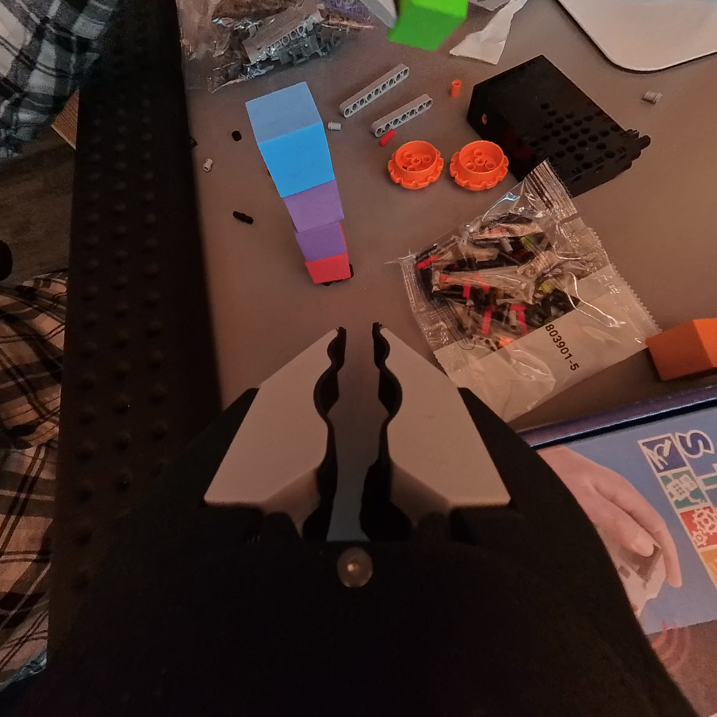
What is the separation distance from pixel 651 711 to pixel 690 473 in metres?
0.107

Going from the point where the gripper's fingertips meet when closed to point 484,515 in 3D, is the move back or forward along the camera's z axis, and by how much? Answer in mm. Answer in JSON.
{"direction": "back", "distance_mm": 91}

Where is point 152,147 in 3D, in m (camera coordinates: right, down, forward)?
(-0.165, -0.169, 0.241)

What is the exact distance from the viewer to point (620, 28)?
0.248 metres

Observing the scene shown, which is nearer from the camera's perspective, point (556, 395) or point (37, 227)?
point (556, 395)

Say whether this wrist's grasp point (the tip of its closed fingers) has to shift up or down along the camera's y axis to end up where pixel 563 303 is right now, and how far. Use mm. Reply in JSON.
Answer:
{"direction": "up", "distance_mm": 19}

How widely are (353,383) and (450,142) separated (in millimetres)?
207

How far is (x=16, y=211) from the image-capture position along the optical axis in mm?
1328

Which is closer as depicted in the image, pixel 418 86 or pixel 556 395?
pixel 556 395

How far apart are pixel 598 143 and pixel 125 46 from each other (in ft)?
1.372

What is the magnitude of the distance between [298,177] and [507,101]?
0.617 ft

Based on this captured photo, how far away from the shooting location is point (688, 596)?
0.315 ft

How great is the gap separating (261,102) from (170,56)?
284 millimetres

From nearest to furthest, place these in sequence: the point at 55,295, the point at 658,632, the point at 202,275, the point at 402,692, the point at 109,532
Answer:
the point at 402,692, the point at 658,632, the point at 109,532, the point at 202,275, the point at 55,295

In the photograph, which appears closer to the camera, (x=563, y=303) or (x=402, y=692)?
(x=402, y=692)

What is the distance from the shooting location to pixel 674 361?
0.160 metres

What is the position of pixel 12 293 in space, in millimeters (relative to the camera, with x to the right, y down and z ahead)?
(-390, -74, 340)

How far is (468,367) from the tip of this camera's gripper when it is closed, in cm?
7.2

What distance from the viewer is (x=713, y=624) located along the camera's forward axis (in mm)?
93

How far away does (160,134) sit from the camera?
0.247 metres

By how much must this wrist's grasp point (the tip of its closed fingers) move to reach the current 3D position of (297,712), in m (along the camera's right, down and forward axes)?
(-0.008, 0.058, -0.116)

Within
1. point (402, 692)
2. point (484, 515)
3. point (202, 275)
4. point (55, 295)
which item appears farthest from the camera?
point (55, 295)

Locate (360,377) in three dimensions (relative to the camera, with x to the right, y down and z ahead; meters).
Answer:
(0.001, 0.012, 0.191)

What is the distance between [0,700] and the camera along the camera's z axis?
0.309m

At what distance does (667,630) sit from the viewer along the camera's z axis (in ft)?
0.309

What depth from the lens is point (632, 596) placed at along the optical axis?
3.85 inches

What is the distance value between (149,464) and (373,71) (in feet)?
1.176
